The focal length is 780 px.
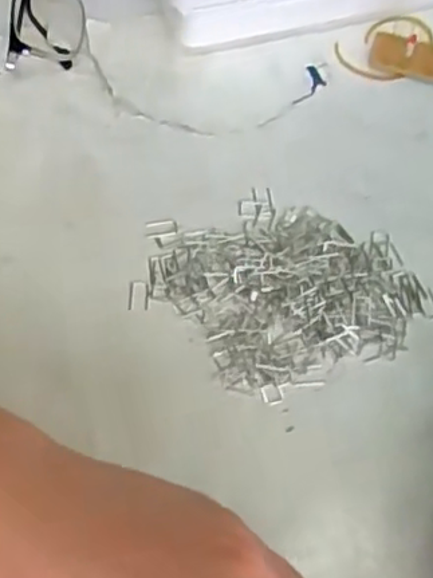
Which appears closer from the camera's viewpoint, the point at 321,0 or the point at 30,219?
the point at 30,219

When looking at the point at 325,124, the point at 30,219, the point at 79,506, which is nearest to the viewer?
the point at 79,506

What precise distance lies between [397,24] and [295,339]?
21.4 centimetres

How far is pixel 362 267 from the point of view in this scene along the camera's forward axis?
0.384 meters

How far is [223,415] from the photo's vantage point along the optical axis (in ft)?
1.142

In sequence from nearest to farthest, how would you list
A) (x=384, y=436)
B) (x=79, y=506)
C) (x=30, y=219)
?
(x=79, y=506) < (x=384, y=436) < (x=30, y=219)

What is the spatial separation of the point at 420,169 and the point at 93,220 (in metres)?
0.173

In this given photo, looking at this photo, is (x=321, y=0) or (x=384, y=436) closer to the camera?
(x=384, y=436)

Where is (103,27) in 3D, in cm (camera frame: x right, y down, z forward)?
(-6.4, -14.8, 44.0)

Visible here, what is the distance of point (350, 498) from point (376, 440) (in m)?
0.028

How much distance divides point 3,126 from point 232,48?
13.6 centimetres

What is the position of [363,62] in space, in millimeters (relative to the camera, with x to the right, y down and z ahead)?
(83, -128, 450)

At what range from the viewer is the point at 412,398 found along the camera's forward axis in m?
0.357

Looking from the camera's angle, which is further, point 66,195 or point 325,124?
point 325,124

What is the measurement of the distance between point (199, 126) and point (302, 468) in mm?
187

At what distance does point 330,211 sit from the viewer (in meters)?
0.402

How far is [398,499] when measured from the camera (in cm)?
33.2

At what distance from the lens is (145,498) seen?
0.256 metres

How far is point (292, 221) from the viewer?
1.301 feet

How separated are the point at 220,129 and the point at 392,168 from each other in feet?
0.303

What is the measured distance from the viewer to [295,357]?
0.360 metres

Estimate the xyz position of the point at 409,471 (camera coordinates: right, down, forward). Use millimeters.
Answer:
(82, 78, 339)

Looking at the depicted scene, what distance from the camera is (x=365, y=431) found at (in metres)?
0.346
